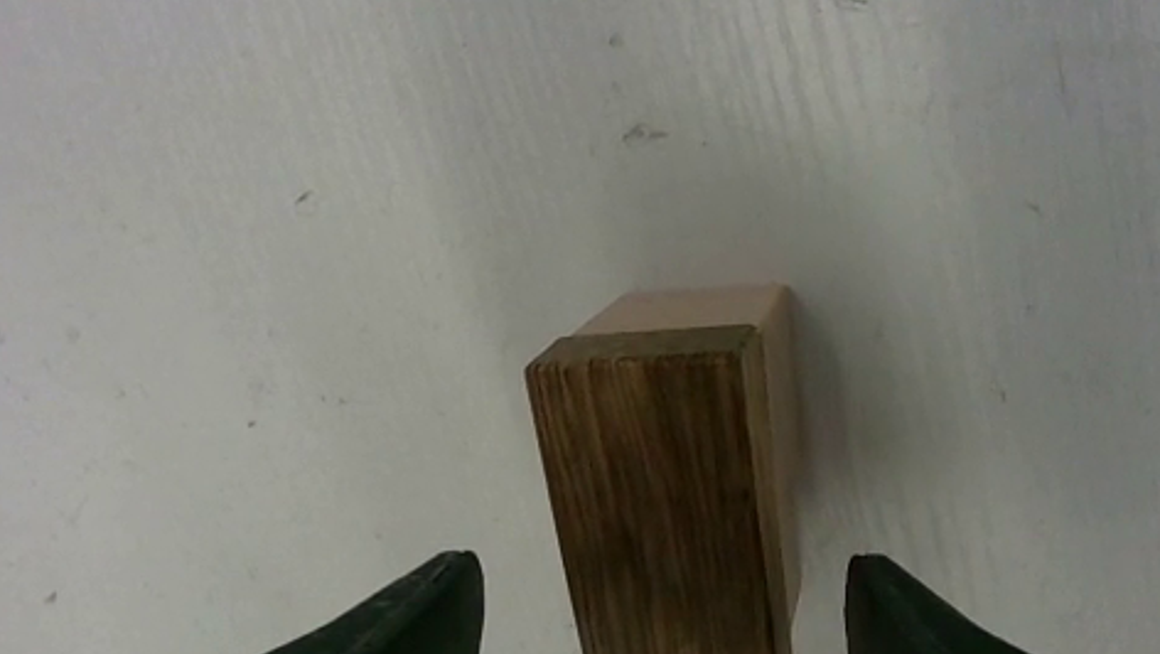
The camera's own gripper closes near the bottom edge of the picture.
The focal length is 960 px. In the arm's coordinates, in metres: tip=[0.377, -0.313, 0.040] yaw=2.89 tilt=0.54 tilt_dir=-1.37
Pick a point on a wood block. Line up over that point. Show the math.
Wood block: pixel (667, 522)
Spot straight below the gripper: (653, 625)
Offset right in the image ≈ 0.005 m
Offset up in the image ≈ 0.023 m
Image right, in the arm's axes = (cos(yaw), sin(yaw)) = (cos(2.89), sin(2.89)) = (-0.969, 0.249)
Image up, in the arm's axes = (-sin(yaw), cos(yaw)) = (-0.249, -0.969)
Move = offset right · image right + offset up · image up = 0.005 · (-0.969, 0.249) + 0.023 · (-0.249, -0.969) = (-0.011, -0.021) m
Goal = tip + move = (0.377, -0.313) + (-0.011, -0.021) = (0.366, -0.334) m
Length of the move = √((-0.011)² + (-0.021)²) = 0.024 m
Lined up before moving (within 0.02 m)? 0.024 ≥ 0.02, so no
